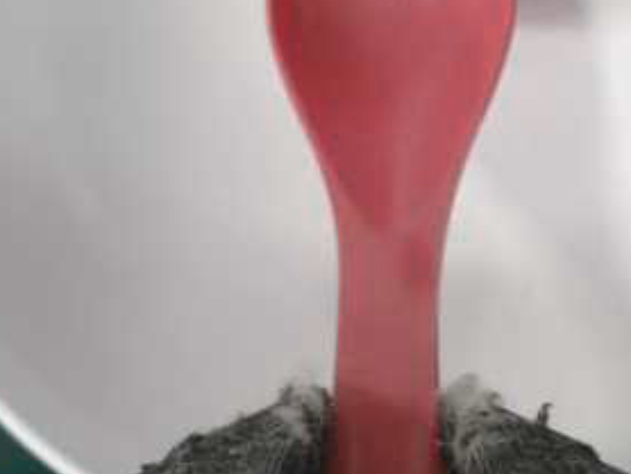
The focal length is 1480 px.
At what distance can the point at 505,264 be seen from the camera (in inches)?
9.83

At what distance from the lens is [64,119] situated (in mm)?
240

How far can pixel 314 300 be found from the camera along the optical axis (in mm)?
248

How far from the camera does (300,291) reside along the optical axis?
0.817ft

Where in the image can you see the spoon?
(391,12)

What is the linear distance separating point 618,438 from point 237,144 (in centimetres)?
8.5

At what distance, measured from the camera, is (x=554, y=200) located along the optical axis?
25.0 cm

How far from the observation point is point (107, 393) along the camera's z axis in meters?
0.223

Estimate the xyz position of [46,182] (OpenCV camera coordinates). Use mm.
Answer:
(-42, -8, 236)

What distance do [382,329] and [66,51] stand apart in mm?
97

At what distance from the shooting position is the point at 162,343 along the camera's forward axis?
0.769 ft

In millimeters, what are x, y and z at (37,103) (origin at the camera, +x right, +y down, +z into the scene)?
(-43, -21, 237)

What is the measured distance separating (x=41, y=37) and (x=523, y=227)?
0.277 ft

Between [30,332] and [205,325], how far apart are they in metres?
0.030

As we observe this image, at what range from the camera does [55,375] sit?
8.69 inches
